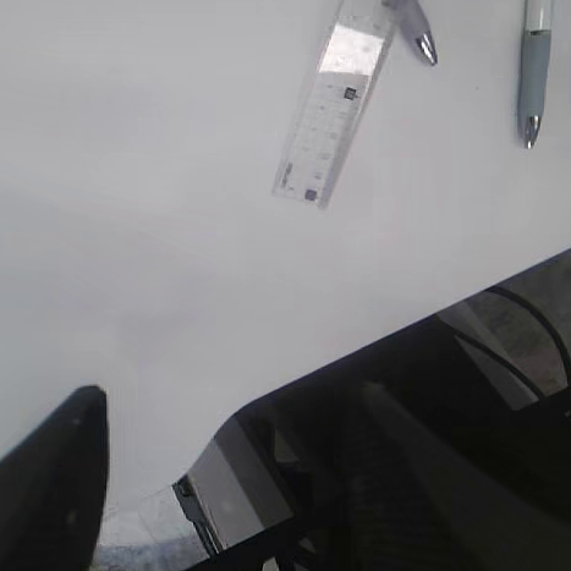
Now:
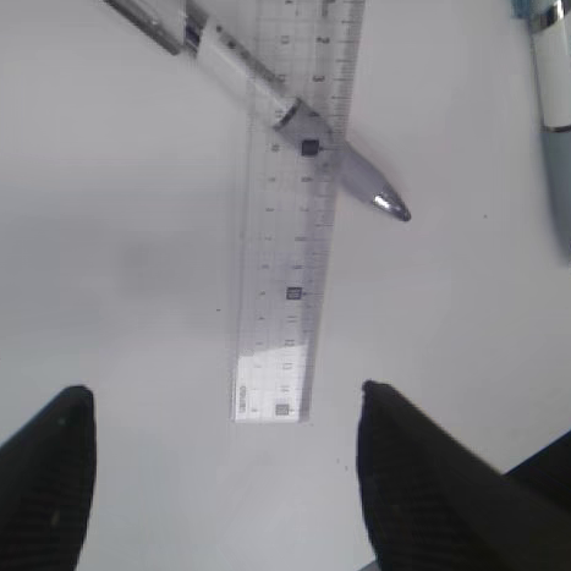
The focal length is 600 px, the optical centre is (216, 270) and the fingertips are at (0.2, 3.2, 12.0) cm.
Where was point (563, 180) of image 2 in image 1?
[530, 69]
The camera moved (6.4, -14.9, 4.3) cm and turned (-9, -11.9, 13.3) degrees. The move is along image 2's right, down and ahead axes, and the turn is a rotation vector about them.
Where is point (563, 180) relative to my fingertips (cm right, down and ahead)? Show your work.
Same point in image 1: (530, 69)
Lens distortion: small
With the camera's turn undone = (530, 69) rotated by (9, 11.9, -13.3) degrees = (664, -184)
Shift in y = -184 - 180 = -364 px
Pixels from centre = -184 - 270 = -454 px
Depth = (focal length * move down - pixels from centre * move ahead) / shift = (600 * (-14.9) - (-454) * 4.3) / (-364) = (-8940 - (-1952.2)) / (-364) = -6987.8 / (-364) = 19.2 cm
Right of the camera = (x - centre x) * depth / focal length = (563 - 216) * 19.2 / 600 = 11.1 cm
Down from the camera = (y - centre y) * depth / focal length = (180 - 270) * 19.2 / 600 = -2.9 cm
From the fingertips = (right, down, depth) - fingertips = (11.1, -2.9, 19.2) - (0.2, 3.2, 12.0) = (10.9, -6.1, 7.2) cm
If I closed now, would that point be between the fingertips? no
